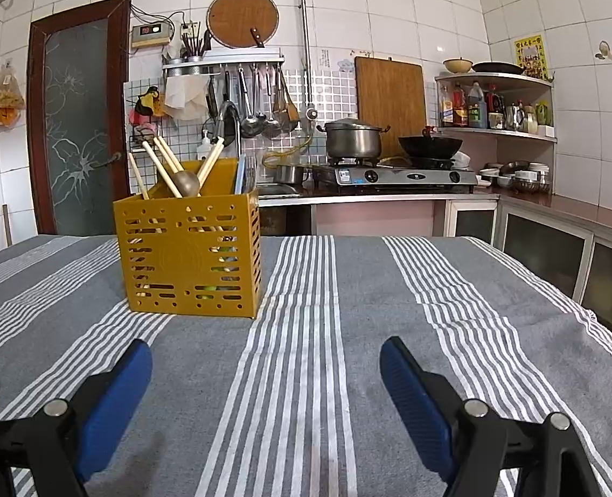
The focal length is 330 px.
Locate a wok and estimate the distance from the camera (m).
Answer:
(429, 145), 1.364 m

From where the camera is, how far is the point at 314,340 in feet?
0.97

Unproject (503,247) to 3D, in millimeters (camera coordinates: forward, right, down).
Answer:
(1346, 928, -3)

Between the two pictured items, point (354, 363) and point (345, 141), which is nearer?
point (354, 363)

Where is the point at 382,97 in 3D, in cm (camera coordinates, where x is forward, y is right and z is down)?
(165.9, 44.1, -82.1)

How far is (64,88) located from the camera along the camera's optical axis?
4.201ft

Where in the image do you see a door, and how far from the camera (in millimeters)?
(77, 120), 1356 millimeters

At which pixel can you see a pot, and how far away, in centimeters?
(352, 137), 131.0 centimeters

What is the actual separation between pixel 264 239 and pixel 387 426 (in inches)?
17.91

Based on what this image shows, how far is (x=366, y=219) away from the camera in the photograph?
1.26m

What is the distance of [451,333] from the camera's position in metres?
0.29

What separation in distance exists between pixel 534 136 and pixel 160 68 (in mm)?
1997

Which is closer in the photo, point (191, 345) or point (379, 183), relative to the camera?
point (191, 345)

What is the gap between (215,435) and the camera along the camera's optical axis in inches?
7.18

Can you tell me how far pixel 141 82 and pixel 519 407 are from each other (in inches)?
71.29

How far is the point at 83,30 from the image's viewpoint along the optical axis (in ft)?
3.95

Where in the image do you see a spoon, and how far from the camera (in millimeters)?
[186, 182], 337 millimeters

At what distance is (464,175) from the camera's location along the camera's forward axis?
4.441 ft

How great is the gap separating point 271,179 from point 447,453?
159.2 cm

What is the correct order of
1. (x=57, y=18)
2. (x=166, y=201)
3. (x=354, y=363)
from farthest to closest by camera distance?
(x=57, y=18), (x=166, y=201), (x=354, y=363)

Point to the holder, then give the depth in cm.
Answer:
(189, 259), 32.3 cm

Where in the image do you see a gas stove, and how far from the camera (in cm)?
[393, 175], 126.9 cm

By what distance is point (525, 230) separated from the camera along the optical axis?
4.027 ft
